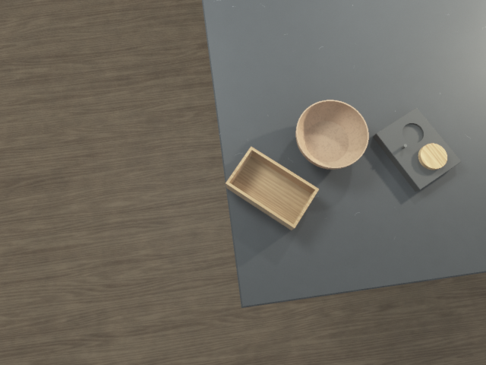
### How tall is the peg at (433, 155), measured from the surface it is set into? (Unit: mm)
about 7 mm

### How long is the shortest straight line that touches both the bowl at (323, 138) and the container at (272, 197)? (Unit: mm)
about 26 mm

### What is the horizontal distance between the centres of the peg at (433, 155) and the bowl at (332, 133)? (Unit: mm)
about 145 mm

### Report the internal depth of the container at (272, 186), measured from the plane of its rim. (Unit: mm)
about 26 mm

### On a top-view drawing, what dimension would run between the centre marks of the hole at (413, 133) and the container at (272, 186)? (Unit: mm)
about 218 mm

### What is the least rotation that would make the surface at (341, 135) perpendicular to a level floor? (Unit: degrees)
about 90°

